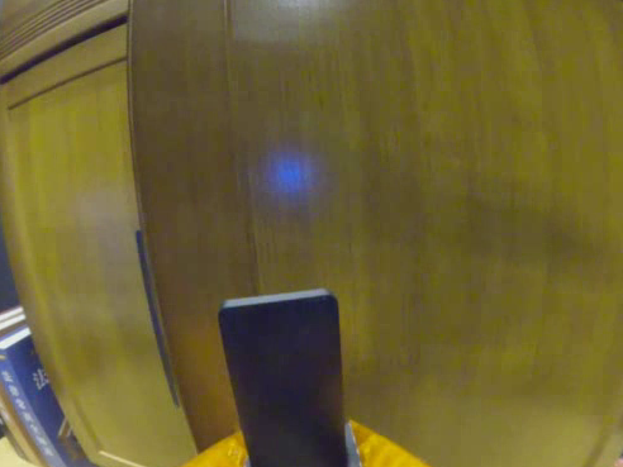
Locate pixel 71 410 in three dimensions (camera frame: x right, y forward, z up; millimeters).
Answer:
(-277, 364, -224)

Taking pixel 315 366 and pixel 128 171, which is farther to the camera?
pixel 128 171

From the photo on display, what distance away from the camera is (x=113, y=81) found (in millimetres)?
255

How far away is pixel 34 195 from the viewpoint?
0.975 feet

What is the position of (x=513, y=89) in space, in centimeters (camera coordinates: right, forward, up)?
(11.2, 19.5, 9.5)

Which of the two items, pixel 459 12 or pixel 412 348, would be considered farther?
pixel 412 348

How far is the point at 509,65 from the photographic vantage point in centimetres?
19.2

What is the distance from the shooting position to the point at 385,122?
22.2 centimetres

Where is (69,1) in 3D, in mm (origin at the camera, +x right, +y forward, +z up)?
(-201, 245, 233)

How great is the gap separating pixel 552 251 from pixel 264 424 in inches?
7.53

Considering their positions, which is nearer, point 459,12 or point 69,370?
point 459,12

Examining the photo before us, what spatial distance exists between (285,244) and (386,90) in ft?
0.403

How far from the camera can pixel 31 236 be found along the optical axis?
0.309 metres

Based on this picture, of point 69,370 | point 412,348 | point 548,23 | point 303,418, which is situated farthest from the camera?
point 69,370

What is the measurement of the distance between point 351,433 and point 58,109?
33.0 cm

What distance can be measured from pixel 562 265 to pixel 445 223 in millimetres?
78

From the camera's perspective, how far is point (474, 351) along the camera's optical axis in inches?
9.18

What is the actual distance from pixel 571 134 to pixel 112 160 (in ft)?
0.992

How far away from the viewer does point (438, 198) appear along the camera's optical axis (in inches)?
8.74

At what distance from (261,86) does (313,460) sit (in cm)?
22.4

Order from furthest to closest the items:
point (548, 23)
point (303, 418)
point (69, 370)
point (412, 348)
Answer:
point (69, 370) > point (412, 348) > point (548, 23) > point (303, 418)

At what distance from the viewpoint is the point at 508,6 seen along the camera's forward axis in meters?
0.182

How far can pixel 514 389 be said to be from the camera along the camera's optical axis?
22.8 cm
